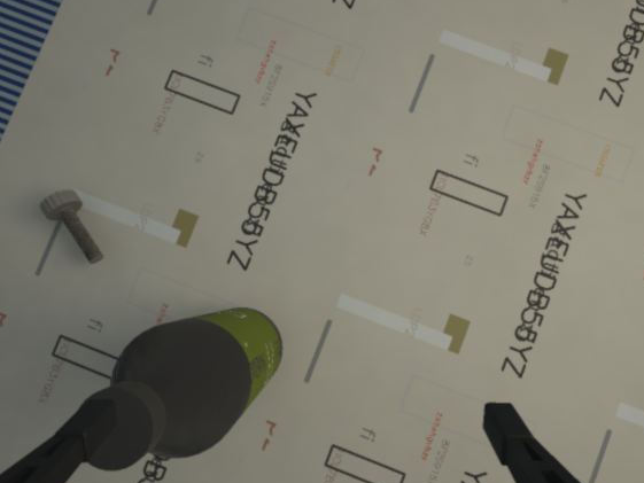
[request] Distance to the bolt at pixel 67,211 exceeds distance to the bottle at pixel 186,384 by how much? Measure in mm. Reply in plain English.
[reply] Roughly 181 millimeters farther from the camera.
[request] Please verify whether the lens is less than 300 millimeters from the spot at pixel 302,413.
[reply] No.
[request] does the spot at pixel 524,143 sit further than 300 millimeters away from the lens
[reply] Yes.
